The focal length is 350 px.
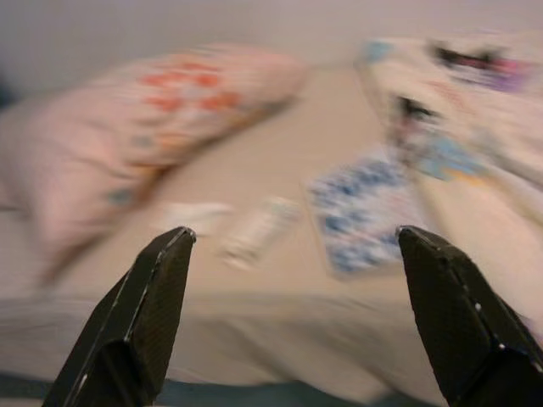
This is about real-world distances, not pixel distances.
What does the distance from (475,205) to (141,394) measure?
1.687 feet

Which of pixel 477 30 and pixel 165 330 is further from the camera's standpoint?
pixel 477 30

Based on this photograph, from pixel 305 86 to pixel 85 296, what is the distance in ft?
2.304

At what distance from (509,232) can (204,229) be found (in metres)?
0.424

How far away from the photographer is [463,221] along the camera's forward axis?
47.2 centimetres

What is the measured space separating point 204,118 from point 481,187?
0.474 meters

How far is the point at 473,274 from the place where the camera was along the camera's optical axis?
0.256 ft

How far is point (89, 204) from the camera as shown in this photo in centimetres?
52.2

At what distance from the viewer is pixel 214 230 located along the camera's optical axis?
0.542 metres

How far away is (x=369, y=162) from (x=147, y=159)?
359 millimetres

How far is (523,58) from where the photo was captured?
0.875m

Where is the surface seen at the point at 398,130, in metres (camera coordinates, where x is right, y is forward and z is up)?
(0.248, 0.708, 0.153)

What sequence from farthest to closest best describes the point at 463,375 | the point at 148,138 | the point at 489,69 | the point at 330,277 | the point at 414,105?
the point at 489,69 → the point at 414,105 → the point at 148,138 → the point at 330,277 → the point at 463,375

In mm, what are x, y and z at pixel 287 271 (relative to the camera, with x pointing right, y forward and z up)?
(15, 483, -92)

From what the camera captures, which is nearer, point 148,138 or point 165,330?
point 165,330

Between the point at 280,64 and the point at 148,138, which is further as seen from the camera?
the point at 280,64

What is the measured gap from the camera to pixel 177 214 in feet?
1.877

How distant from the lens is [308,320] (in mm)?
460

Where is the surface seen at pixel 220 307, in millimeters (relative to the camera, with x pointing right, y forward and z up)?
(-77, 473, -139)

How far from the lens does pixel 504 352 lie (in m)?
0.064

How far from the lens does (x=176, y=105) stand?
2.024ft

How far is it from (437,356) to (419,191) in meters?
0.501

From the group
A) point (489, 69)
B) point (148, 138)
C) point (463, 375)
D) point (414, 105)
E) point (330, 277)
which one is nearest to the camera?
point (463, 375)
